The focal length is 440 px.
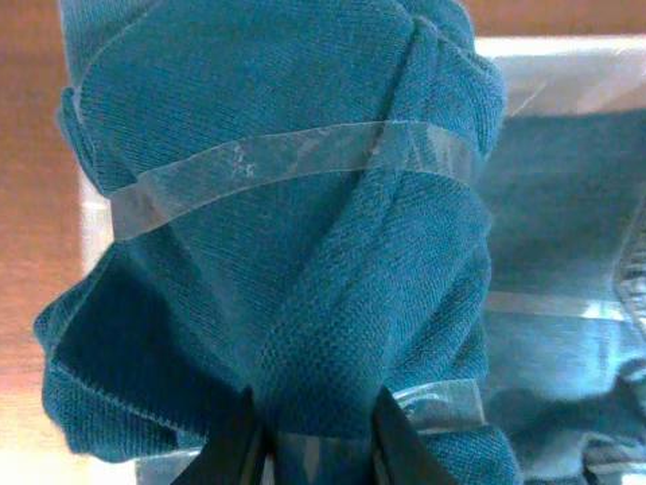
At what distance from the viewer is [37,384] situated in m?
0.343

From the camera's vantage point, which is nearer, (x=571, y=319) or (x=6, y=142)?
(x=571, y=319)

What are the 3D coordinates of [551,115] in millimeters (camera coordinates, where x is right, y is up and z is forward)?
(145, 81, 277)

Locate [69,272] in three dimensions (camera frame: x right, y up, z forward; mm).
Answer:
(-207, -25, 353)

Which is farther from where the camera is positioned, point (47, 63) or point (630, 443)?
point (47, 63)

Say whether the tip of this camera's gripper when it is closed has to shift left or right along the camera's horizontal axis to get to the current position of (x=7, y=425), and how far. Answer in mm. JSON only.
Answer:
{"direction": "left", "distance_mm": 246}

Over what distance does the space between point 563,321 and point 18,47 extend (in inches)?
18.71

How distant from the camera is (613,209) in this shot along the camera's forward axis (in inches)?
10.87

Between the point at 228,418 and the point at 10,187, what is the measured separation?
37.8 centimetres

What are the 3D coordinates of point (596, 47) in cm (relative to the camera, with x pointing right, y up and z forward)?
(16.5, 11.7, 26.2)

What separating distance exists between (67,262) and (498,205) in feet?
1.086

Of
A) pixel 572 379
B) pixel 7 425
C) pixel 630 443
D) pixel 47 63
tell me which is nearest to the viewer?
pixel 630 443

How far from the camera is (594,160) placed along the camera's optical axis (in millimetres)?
277

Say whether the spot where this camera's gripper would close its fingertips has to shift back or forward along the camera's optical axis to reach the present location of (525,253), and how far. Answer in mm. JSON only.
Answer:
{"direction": "forward", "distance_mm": 182}

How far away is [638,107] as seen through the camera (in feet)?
0.938

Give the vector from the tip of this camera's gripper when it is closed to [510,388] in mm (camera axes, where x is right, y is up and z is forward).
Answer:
(121, -59, 183)

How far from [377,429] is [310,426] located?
12mm

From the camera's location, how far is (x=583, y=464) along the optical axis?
0.811 ft

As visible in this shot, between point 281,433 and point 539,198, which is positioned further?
point 539,198

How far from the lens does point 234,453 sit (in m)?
0.063

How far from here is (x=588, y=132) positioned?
0.277 metres

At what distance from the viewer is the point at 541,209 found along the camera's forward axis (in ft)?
0.906

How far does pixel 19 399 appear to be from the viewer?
1.117 feet

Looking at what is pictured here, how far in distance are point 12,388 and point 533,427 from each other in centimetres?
38.4

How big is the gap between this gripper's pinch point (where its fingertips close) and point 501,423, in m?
0.227

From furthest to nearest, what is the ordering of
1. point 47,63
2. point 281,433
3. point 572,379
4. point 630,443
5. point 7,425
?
point 47,63
point 7,425
point 572,379
point 630,443
point 281,433
